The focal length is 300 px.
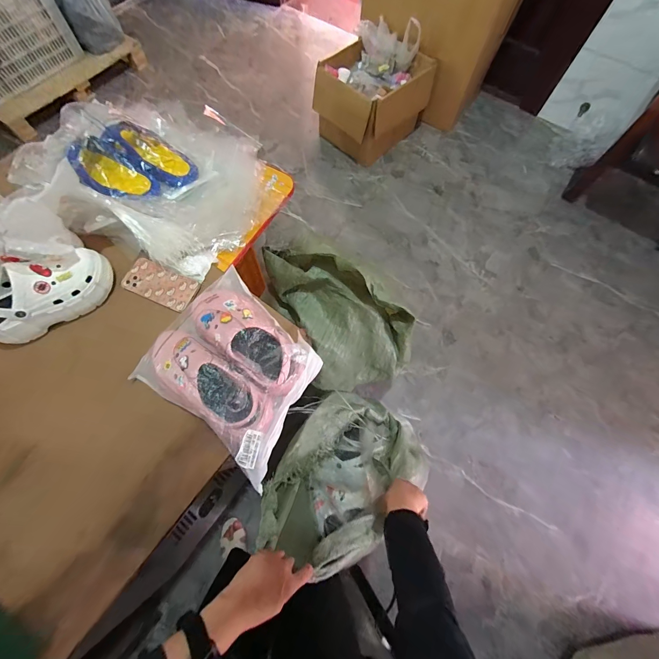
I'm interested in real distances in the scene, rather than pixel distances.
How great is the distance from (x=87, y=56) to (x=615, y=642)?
324.9 centimetres

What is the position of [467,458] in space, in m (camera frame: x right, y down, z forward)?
(0.523, 0.488, 1.152)

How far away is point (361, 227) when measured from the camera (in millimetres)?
1507

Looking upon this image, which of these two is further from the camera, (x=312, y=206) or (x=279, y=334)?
(x=312, y=206)

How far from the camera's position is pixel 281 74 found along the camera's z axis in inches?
71.36

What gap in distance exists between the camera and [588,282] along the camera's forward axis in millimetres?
1314

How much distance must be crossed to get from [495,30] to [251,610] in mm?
2030

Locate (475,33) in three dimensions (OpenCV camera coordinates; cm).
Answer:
(63.2, -127.8, 131.0)

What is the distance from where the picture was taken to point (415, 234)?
1470mm

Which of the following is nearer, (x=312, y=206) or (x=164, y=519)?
(x=164, y=519)

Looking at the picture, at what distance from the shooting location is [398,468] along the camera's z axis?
73.9cm

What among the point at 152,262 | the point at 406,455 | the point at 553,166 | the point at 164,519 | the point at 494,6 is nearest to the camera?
the point at 164,519

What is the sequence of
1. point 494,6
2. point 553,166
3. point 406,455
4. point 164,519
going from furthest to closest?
point 553,166 → point 494,6 → point 406,455 → point 164,519

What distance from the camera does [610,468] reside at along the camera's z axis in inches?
43.70

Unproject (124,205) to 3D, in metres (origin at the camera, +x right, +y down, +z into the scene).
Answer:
(-0.430, -0.261, 0.638)

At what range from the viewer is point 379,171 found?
1595 millimetres

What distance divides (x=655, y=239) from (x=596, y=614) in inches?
59.30

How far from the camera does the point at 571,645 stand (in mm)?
895

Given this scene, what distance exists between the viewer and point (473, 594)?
38.69 inches

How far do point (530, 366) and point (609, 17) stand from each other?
153.6 cm

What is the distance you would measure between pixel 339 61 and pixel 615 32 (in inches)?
47.27

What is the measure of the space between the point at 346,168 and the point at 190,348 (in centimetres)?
142.3

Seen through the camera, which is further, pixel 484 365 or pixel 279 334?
pixel 484 365
